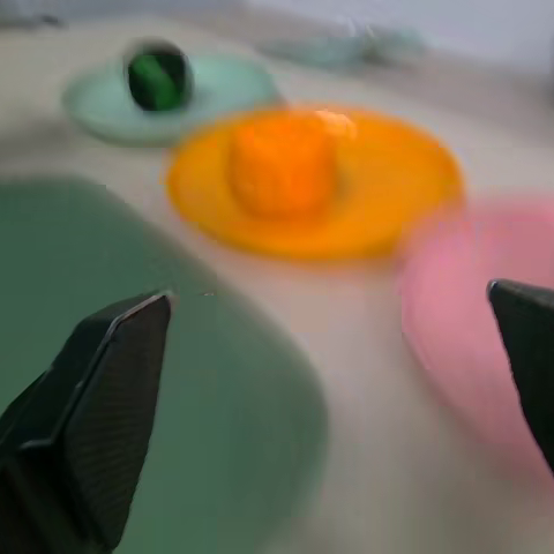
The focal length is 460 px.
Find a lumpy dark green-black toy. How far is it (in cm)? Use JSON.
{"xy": [158, 69], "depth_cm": 39.7}
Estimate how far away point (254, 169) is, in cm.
28.2
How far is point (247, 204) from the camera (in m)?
0.296
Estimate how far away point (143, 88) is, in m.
0.398
